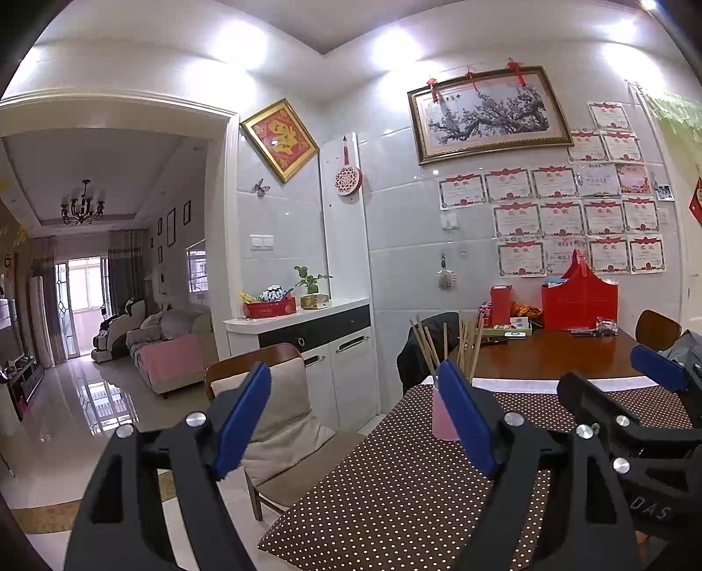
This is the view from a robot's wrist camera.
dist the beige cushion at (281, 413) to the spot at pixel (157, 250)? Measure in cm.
467
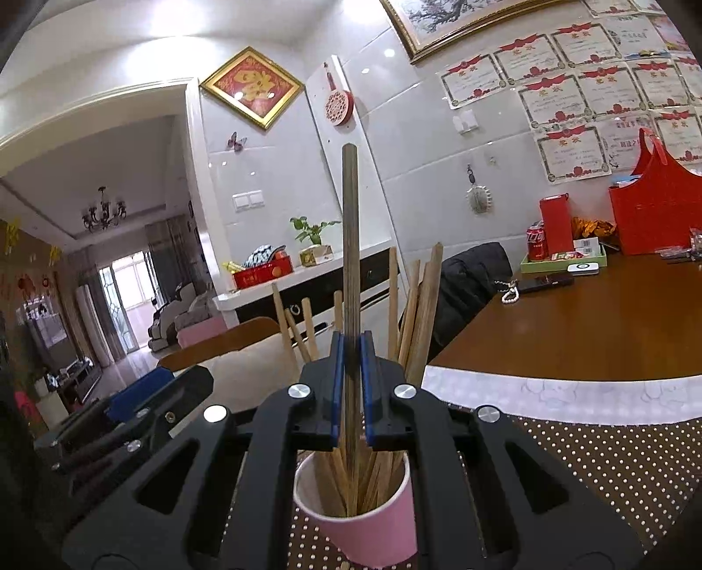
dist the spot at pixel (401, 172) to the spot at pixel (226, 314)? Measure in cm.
106
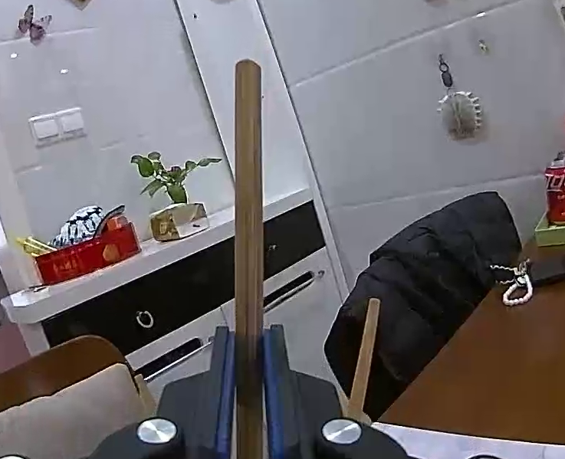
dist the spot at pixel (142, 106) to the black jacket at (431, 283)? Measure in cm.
113
